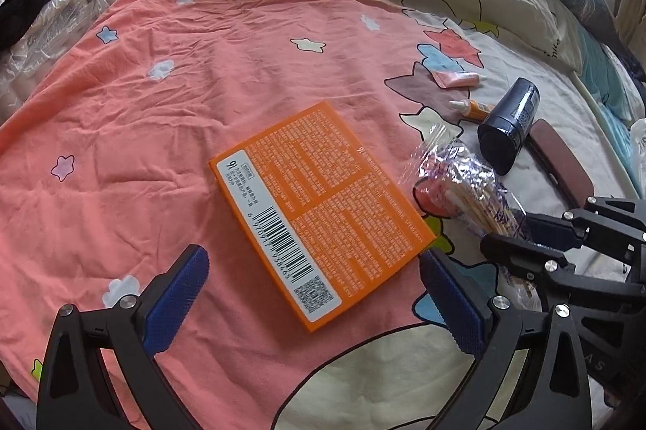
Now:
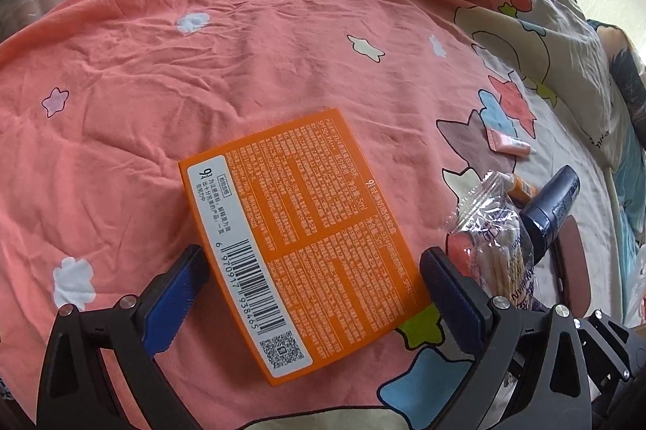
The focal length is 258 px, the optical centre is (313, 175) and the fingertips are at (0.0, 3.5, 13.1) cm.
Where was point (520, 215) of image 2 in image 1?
[481, 127]
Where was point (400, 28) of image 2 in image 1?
[334, 19]
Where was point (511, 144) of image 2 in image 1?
[459, 77]
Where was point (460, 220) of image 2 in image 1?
[427, 147]
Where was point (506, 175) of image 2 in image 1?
[459, 102]
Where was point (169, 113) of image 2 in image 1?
[168, 142]
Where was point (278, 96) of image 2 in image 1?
[251, 102]
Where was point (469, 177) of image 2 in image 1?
[426, 114]
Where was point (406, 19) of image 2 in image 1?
[337, 10]
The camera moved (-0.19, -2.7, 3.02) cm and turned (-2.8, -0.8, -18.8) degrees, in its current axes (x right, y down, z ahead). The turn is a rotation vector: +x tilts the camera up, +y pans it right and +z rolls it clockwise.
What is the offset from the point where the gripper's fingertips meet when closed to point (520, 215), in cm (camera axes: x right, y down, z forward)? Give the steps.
In image 1: (481, 127)
Lens distortion: too large to triangulate
Depth by eye ~ 12.5 cm
Right of the camera ~ 13.4 cm
Down from the camera ~ 2.6 cm
Offset = (right, down, depth) - fingertips = (13.4, 2.6, 12.5) - (0.0, 3.5, 13.1) = (13.4, -0.9, -0.6) cm
Would closing now pinch that exact spot? no
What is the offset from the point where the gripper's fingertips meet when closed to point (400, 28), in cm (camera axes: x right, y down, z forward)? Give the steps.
In image 1: (334, 19)
Lens distortion: too large to triangulate
Depth by eye ~ 22.0 cm
Right of the camera ~ 8.8 cm
Down from the camera ~ -14.9 cm
Offset = (right, down, depth) - fingertips = (8.8, -14.9, 22.0) - (0.0, 3.5, 13.1) = (8.8, -18.4, 8.9) cm
Would closing now pinch that exact spot? no
